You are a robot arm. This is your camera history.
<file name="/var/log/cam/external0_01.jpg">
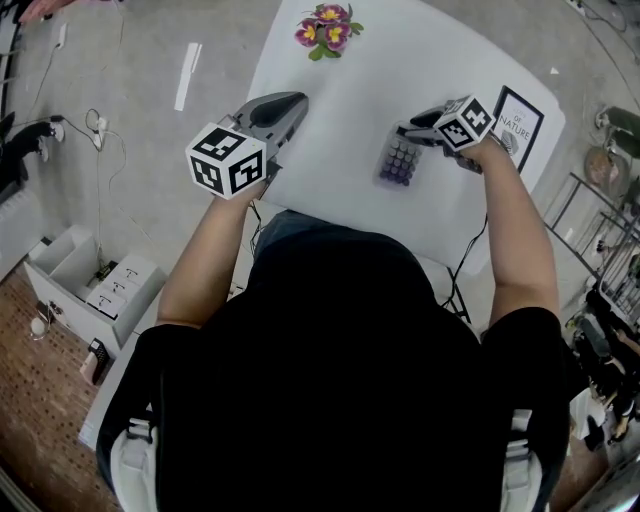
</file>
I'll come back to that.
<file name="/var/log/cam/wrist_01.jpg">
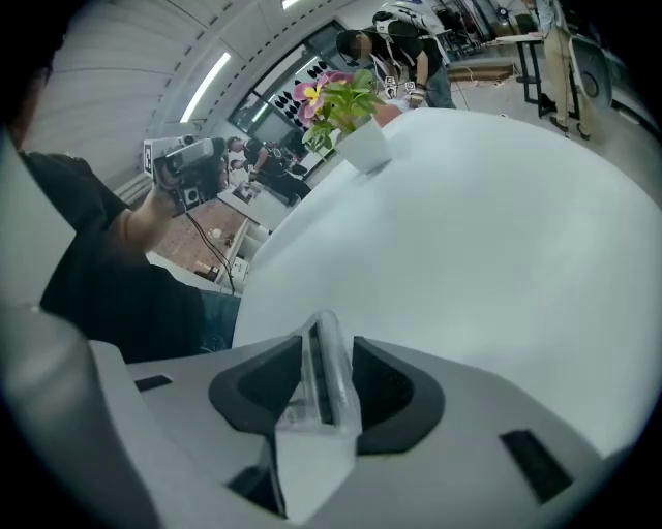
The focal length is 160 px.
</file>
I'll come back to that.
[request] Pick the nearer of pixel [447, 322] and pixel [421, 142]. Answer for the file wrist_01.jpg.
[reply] pixel [447, 322]
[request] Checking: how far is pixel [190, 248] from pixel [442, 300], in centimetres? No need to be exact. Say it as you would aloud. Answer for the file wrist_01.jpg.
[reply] two hundred seventy centimetres
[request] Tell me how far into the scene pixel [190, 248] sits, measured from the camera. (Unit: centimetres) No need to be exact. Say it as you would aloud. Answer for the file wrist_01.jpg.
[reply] one hundred eighty centimetres
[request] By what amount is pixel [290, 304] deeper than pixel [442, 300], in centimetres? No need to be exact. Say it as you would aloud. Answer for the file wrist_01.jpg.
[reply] twelve centimetres
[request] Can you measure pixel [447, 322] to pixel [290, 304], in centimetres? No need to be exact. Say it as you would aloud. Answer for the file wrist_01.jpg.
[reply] nineteen centimetres
